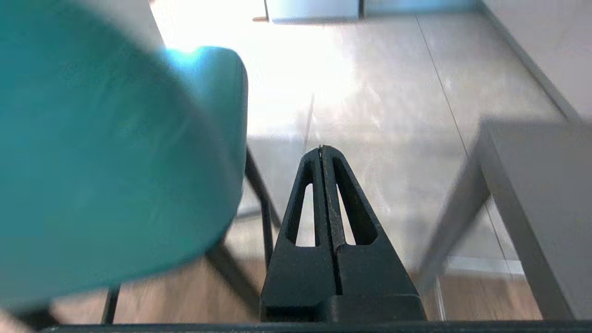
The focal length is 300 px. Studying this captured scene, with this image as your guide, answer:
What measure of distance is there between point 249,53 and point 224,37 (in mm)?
324

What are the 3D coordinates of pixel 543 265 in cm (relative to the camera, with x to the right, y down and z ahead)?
(19.9, 7.7, 23.9)

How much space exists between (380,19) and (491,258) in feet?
5.445

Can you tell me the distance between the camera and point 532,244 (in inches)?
10.01

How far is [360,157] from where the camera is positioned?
3.693ft

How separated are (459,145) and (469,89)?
404mm

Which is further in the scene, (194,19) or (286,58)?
(194,19)

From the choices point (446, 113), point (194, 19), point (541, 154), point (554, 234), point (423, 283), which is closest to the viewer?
point (554, 234)

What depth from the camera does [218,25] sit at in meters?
2.121

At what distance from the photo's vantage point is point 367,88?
1.427m

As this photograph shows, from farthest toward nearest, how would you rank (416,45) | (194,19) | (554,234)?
(194,19) → (416,45) → (554,234)

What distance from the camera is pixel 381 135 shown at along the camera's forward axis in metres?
1.196

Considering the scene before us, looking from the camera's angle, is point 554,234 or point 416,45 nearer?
point 554,234

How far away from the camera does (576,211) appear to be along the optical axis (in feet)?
0.859

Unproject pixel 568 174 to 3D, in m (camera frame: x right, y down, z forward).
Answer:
(0.267, 0.004, 0.290)

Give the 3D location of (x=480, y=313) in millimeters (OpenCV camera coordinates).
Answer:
(449, 355, 726)

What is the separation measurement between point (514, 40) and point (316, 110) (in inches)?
40.45

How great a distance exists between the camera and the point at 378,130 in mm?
1219

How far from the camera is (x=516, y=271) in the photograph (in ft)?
2.556

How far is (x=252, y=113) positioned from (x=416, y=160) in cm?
74.7

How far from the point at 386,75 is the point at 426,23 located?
0.635m

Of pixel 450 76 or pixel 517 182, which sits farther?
pixel 450 76

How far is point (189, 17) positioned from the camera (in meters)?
2.278
